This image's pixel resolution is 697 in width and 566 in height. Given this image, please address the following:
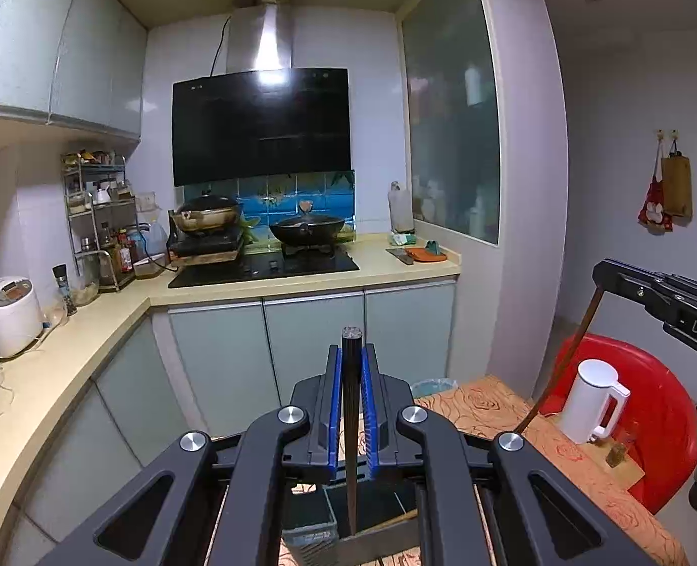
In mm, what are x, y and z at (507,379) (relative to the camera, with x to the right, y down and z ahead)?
(623, 378, 1064)

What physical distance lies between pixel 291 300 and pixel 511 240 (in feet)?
2.496

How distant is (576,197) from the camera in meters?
1.757

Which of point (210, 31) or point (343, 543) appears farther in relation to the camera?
point (210, 31)

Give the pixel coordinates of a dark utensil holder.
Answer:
(328, 550)

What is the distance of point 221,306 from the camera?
3.374 feet

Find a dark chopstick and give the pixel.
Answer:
(350,429)

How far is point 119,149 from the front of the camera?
1118mm

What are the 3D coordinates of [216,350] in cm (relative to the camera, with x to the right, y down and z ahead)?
(-49.4, 25.5, 107.6)

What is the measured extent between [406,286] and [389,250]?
0.318 m

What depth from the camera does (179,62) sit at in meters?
1.123

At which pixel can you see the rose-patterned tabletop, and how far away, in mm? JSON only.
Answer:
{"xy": [479, 409], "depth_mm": 562}

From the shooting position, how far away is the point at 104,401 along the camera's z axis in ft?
1.925

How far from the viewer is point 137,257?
3.912ft

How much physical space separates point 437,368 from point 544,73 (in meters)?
1.270

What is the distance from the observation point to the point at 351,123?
1438 mm

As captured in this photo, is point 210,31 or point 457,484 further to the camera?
point 210,31

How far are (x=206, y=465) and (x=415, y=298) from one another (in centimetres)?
115.2

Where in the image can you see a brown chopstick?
(567, 358)

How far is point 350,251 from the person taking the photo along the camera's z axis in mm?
1450

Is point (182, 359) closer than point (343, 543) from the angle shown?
No
